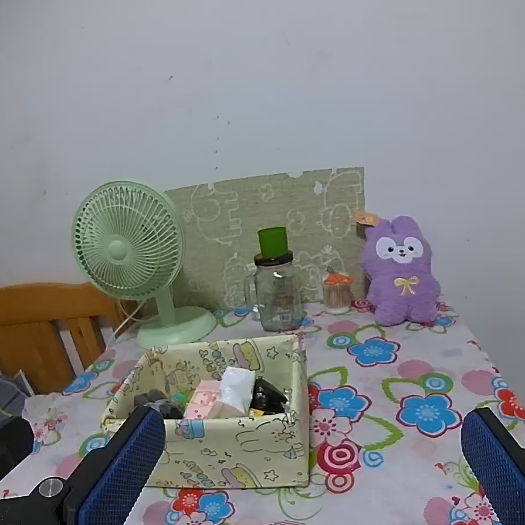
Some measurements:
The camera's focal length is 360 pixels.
- How broad is the purple plush toy near (398, 253)? In centimetres, please.
= 11.6
- Tell me: the purple plush toy near (398, 253) or the box near (241, 452), which is nearer the camera?
= box
- Based on this photo, what's the distance between the purple plush toy near (398, 253) and the green cap near (274, 246)? In centimetres, please.
= 22.4
- How much distance separates the camera from the green cap near (274, 246)? In centimetres, please.
= 61.9
